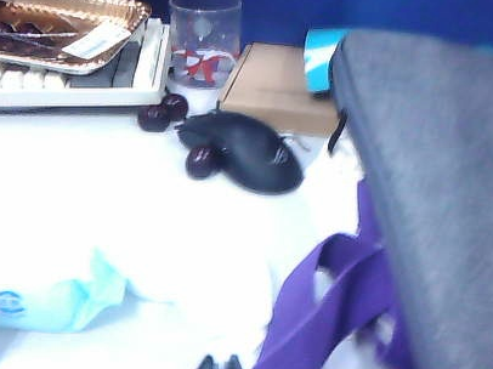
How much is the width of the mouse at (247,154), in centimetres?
5.4
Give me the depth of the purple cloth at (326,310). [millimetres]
266
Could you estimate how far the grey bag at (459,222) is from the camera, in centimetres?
28.1
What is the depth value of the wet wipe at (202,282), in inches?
13.6
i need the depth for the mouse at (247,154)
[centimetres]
44.3
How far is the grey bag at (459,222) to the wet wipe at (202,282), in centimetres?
15.9
